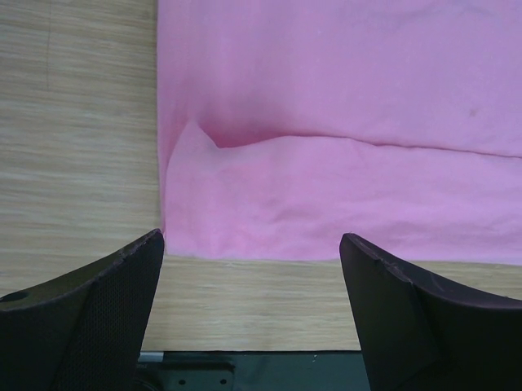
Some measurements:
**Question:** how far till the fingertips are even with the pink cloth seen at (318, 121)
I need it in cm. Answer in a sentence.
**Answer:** In the gripper's forward direction, the gap from the tips to the pink cloth seen at (318, 121) measures 13 cm.

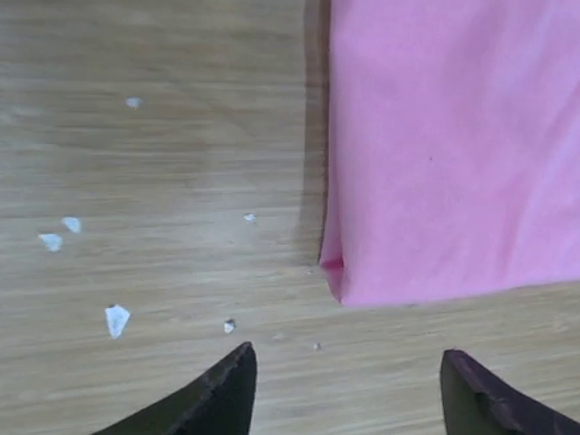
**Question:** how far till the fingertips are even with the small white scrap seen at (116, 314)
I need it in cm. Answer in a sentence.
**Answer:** In the gripper's forward direction, the gap from the tips to the small white scrap seen at (116, 314) measures 5 cm.

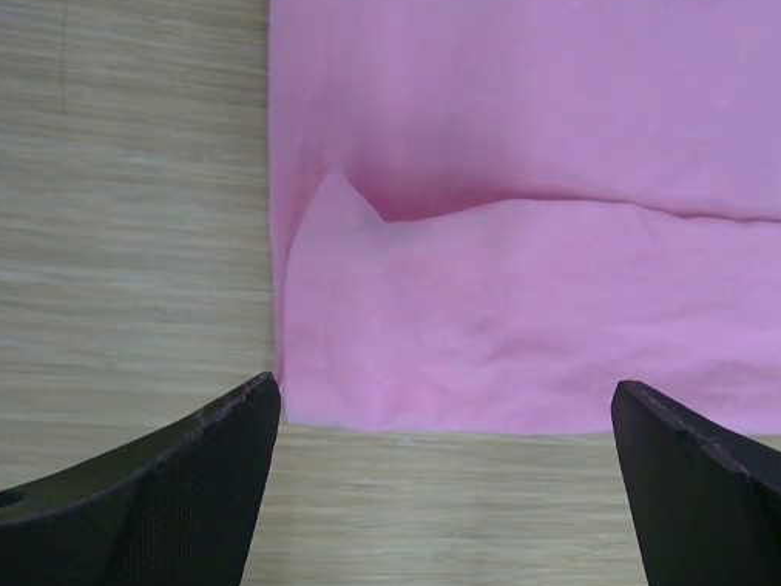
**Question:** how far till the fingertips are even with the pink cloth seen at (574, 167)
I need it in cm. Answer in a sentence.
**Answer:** In the gripper's forward direction, the gap from the tips to the pink cloth seen at (574, 167) measures 13 cm.

